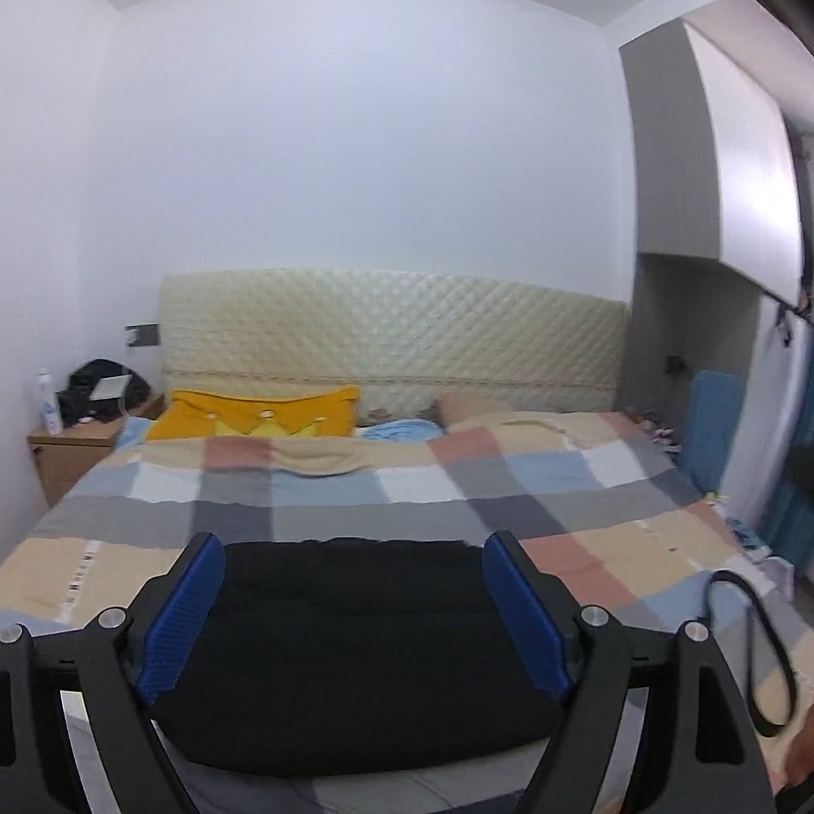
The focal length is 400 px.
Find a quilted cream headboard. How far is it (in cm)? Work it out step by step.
Location: (408, 338)
Edges: (387, 410), (394, 272)
Apparent size = sqrt((394 - 387)^2 + (410 - 272)^2) = 138 px
True size: about 46.4 cm
Distance = focal length * true size / apparent size = 400 * 46.4 / 138 = 134.5 cm
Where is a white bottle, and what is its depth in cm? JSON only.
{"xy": [48, 401], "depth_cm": 101.2}
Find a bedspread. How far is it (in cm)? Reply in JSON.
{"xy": [601, 508], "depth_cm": 83.2}
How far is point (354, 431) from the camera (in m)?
1.186
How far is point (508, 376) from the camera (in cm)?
129.8
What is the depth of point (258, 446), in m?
1.000
